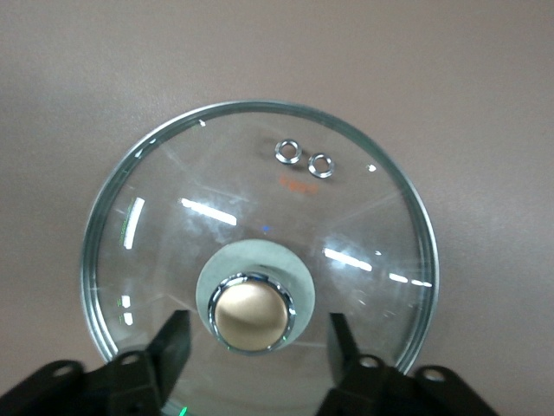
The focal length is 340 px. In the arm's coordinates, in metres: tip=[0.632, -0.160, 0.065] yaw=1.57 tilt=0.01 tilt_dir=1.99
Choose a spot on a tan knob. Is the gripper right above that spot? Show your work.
Tan knob: at (253, 314)
Going straight down, the gripper lands at: (259, 335)
Error right in the picture ≈ -0.002 m
Error up in the picture ≈ 0.011 m
Picture right, in the arm's axes = (cos(yaw), sin(yaw)) = (cos(1.57), sin(1.57)) = (0.001, 1.000)
Picture up, in the arm's axes = (-sin(yaw), cos(yaw)) = (-1.000, 0.001)
Move = error right × picture right + error up × picture up = -0.002 × (0.001, 1.000) + 0.011 × (-1.000, 0.001) = (-0.011, -0.002) m
Goal = tip + move = (0.632, -0.160) + (-0.011, -0.002) = (0.621, -0.162) m
Distance to move = √((-0.011)² + (-0.002)²) = 0.011 m
Lined up (within 0.02 m)? 0.011 < 0.02, so yes
